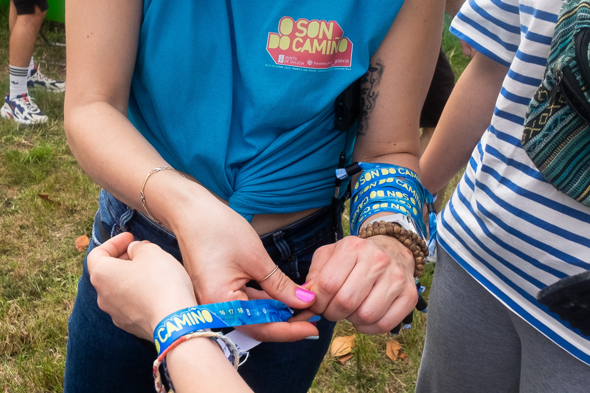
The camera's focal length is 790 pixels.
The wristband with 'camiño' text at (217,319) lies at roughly 67.7 centimetres from the camera.
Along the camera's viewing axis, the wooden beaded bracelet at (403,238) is 80.6 centimetres out.
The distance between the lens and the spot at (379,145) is 87.1 centimetres.
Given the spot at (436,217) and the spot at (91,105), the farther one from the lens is the spot at (436,217).
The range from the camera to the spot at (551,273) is 80.0 centimetres.
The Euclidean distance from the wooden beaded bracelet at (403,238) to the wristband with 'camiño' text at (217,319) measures 22.9 centimetres.
